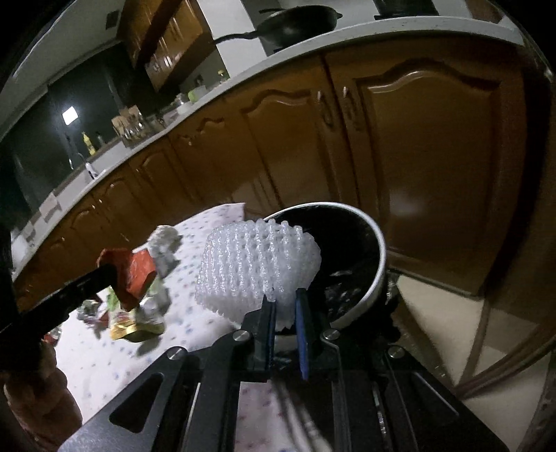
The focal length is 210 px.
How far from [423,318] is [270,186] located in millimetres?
759

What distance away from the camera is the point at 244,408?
0.15m

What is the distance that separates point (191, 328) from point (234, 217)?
0.28 m

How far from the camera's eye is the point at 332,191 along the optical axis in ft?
2.12

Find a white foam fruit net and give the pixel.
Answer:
(257,267)

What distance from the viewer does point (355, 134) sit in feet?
1.49

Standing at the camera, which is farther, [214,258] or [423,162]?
[423,162]

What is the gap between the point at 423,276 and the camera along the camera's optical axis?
594mm

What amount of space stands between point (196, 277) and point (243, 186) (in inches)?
31.35

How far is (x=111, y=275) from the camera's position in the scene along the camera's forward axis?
13.6 cm

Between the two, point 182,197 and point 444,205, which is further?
point 182,197

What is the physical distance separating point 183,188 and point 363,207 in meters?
1.36

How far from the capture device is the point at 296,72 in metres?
0.42

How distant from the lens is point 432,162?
14.08 inches

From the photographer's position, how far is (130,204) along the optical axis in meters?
1.23

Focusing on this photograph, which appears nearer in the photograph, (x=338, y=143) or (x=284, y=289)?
(x=284, y=289)

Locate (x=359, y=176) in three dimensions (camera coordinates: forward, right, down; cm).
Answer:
(53.7, 20.8, -16.8)

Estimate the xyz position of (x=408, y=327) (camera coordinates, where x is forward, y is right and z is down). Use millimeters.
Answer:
(386, 280, 196)
